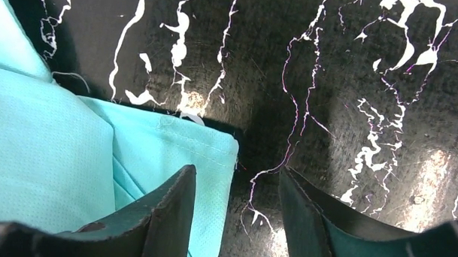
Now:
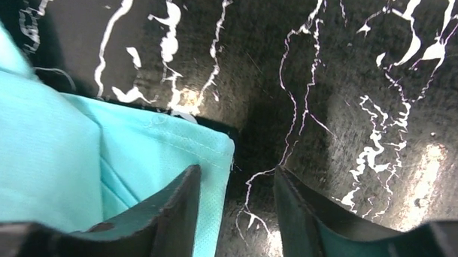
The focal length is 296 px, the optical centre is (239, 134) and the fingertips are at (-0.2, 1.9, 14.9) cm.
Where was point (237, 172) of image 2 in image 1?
[241, 171]
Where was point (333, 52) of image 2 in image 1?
[332, 58]
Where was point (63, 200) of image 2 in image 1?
[81, 195]
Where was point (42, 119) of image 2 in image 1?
[61, 120]
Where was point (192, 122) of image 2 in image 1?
[198, 124]
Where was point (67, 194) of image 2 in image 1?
[84, 189]
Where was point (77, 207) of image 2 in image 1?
[93, 202]
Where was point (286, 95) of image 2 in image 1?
[288, 97]
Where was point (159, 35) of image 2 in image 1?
[169, 42]
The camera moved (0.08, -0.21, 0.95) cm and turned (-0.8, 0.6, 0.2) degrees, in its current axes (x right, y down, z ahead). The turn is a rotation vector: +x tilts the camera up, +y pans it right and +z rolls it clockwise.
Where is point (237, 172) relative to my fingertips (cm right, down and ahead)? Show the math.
Same point in image 1: (241, 171)
Lens distortion: small
Corrected for the turn = (241, 171) rotated by (0.8, -0.6, -0.2) degrees = (238, 167)
Parallax in y = 167 - 172 = -5 px, too small to triangulate
Depth by eye ~ 15.7 cm
Right of the camera = (x - centre x) * depth / focal length = (237 - 239) * 15.7 / 296 = -0.1 cm
Down from the camera = (y - centre y) * depth / focal length = (172 - 134) * 15.7 / 296 = 2.0 cm
Offset = (right, down, depth) - fingertips = (-0.1, 2.0, 15.7) - (-0.2, 1.9, 14.9) = (0.1, 0.1, 0.8) cm
Between the fingers? yes
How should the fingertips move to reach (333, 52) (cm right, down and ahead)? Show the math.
Same point in image 1: (332, 58)
Lens distortion: small
Corrected for the turn = (332, 58) rotated by (0.8, -0.6, -0.2) degrees = (329, 54)
Parallax in x = 329 - 333 = -4 px, too small to triangulate
Depth by eye ~ 14.1 cm
Right of the camera = (x - centre x) * depth / focal length = (333 - 239) * 14.1 / 296 = 4.5 cm
Down from the camera = (y - centre y) * depth / focal length = (52 - 134) * 14.1 / 296 = -3.9 cm
Offset = (right, down, depth) - fingertips = (4.5, -3.9, 14.1) - (-0.2, 1.9, 14.9) = (4.7, -5.8, -0.8) cm
Between the fingers? no
